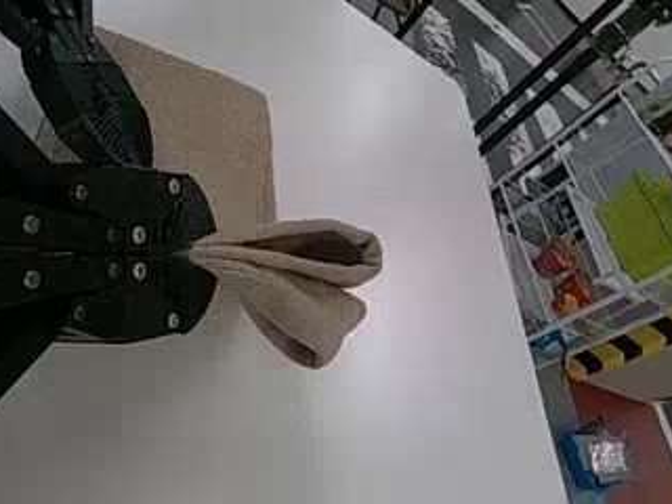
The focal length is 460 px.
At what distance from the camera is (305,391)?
33.7 centimetres

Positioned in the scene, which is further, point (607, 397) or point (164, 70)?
point (607, 397)

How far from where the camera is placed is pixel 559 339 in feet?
4.989

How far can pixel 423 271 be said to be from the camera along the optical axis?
1.625ft

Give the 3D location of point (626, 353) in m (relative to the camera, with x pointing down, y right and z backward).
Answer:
(0.457, 1.303, -1.935)

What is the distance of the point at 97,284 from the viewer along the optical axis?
150 mm

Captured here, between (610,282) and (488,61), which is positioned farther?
(488,61)

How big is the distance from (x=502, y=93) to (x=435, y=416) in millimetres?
4125

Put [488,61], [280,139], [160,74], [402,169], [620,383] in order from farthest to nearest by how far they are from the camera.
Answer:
1. [488,61]
2. [620,383]
3. [402,169]
4. [280,139]
5. [160,74]

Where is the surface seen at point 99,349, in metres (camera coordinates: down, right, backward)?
(0.057, -0.138, -0.278)

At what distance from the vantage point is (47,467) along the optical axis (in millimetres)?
237

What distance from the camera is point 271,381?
1.074 ft

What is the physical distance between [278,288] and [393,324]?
26.0 cm

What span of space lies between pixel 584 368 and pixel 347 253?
2.298m

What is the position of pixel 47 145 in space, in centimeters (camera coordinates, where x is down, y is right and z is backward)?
(-7.2, -19.4, -32.1)

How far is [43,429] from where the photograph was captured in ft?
0.801

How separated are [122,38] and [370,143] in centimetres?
28.8

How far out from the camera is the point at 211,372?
307 millimetres

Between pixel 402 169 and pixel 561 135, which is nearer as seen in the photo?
pixel 402 169

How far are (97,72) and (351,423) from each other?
299mm

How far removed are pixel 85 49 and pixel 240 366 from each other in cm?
22.8

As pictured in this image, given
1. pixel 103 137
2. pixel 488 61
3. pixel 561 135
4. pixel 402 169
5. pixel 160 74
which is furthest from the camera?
pixel 488 61

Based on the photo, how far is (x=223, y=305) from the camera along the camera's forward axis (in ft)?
1.110
